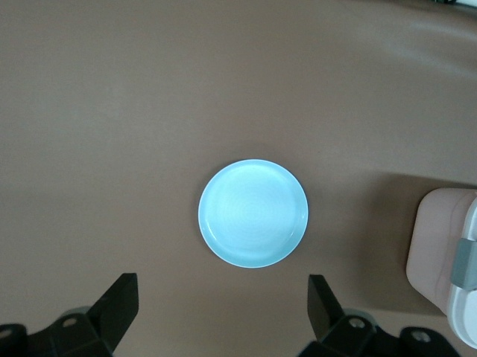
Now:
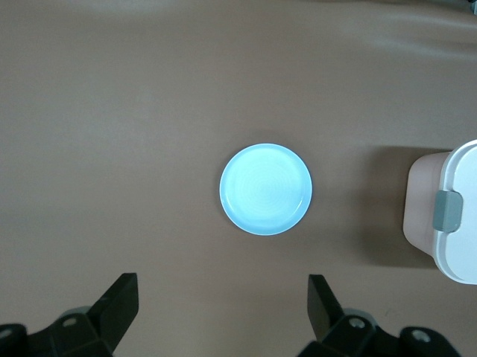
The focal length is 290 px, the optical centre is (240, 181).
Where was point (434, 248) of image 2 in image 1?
[450, 306]
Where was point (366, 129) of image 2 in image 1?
[375, 152]
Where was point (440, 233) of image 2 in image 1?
[458, 290]
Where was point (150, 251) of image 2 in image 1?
[108, 275]
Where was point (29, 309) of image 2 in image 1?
out of view
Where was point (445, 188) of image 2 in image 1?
[470, 237]
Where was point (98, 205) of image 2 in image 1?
[48, 216]
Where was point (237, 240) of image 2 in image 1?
[214, 269]
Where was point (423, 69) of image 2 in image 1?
[445, 89]
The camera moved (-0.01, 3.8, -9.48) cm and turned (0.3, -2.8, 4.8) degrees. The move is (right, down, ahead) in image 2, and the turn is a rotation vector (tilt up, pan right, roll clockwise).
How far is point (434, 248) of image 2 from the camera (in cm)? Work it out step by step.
In image 1: (450, 306)
Lens distortion: small
With the camera's turn undone = (450, 306) rotated by (-0.3, 2.8, -4.8) degrees = (483, 293)
Parallax in x = 483 − 434 = 49 px
Pixels from centre = 483 − 240 = 243 px
Depth = (focal length × move right − pixels from centre × move ahead) / parallax = (290 × (-0.01) − 243 × (-9.48)) / 49 = (-2.9 − (-2303.64)) / 49 = 2300.74 / 49 = 47.0 cm
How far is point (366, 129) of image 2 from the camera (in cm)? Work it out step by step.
In image 1: (375, 152)
Lens distortion: small
With the camera's turn undone = (375, 152) rotated by (-0.3, 2.8, -4.8) degrees = (390, 141)
Parallax in x = 390 − 366 = 24 px
Pixels from centre = 390 − 240 = 150 px
Depth = (focal length × move right − pixels from centre × move ahead) / parallax = (290 × (-0.01) − 150 × (-9.48)) / 24 = (-2.9 − (-1422)) / 24 = 1419.1 / 24 = 59.1 cm
